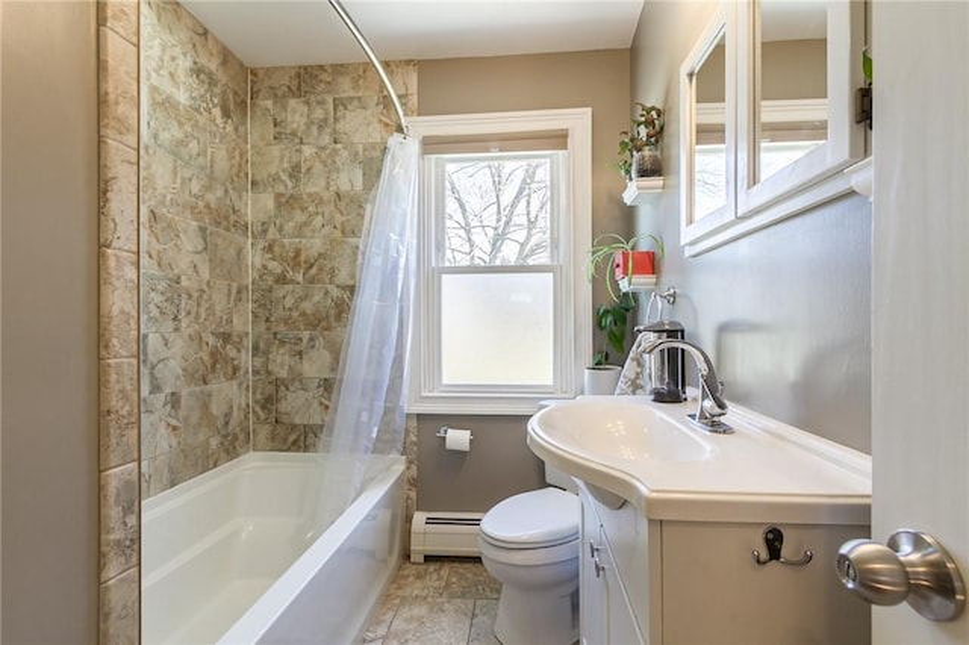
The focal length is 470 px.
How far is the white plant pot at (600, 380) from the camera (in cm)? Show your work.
Endpoints: (583, 374), (621, 374)
Actual size ≈ 16.3 cm
Size in the image = 621 - 583 = 38 px
Depth = focal length × actual size / size in the image = 470 × 16.3 / 38 = 201.6 cm
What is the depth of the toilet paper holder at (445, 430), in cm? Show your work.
Endpoints: (436, 431), (472, 434)
Actual size ≈ 17.6 cm
Size in the image = √((472 - 436)² + (434 - 431)²) = 36 px
Depth = focal length × actual size / size in the image = 470 × 17.6 / 36 = 229.8 cm
